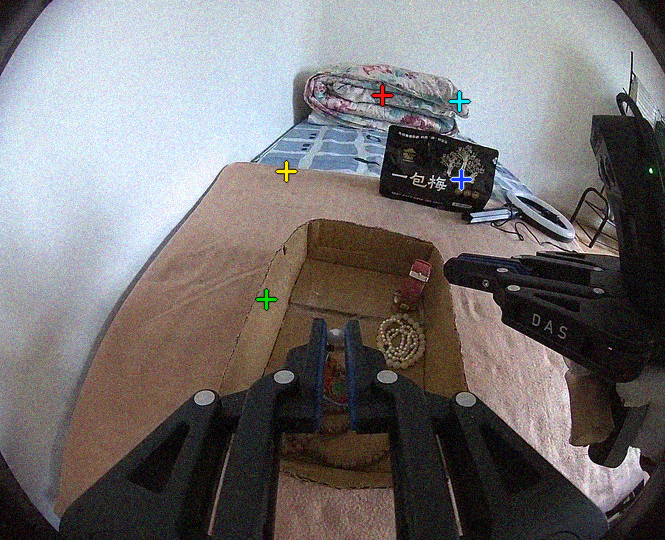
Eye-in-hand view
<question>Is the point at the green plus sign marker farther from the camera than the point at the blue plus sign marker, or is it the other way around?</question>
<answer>point at the blue plus sign marker</answer>
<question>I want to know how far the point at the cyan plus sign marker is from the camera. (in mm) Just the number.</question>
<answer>867</answer>
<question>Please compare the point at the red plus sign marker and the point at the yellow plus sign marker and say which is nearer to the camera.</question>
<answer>point at the yellow plus sign marker</answer>
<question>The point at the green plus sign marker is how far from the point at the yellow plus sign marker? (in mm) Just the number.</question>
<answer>398</answer>
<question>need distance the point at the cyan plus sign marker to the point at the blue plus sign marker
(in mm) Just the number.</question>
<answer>741</answer>
